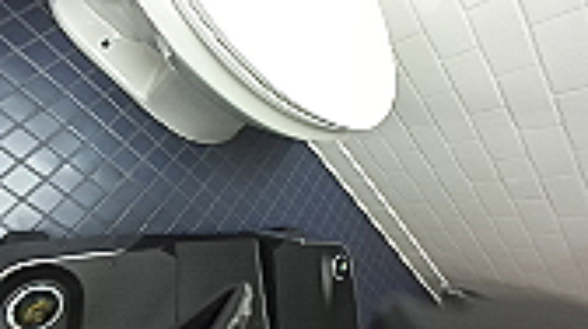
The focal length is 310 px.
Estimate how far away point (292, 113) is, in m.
0.465
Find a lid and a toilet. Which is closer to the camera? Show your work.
Lid: at (309, 43), depth ≈ 49.5 cm
Toilet: at (278, 64), depth ≈ 44.3 cm
Compare the depths: 44.3 < 49.5
Answer: toilet
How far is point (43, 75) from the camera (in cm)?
65.5
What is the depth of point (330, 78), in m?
0.513
